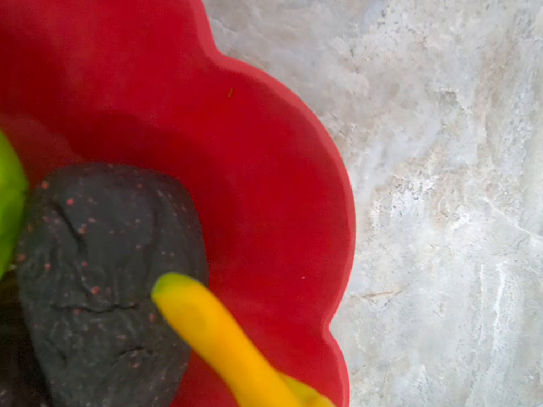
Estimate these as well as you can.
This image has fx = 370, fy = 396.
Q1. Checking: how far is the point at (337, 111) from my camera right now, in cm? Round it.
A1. Its depth is about 17 centimeters.

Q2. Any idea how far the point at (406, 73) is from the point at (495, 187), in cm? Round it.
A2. About 9 centimeters, straight-line.

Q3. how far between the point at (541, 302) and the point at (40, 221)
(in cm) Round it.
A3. Looks like 28 centimeters.

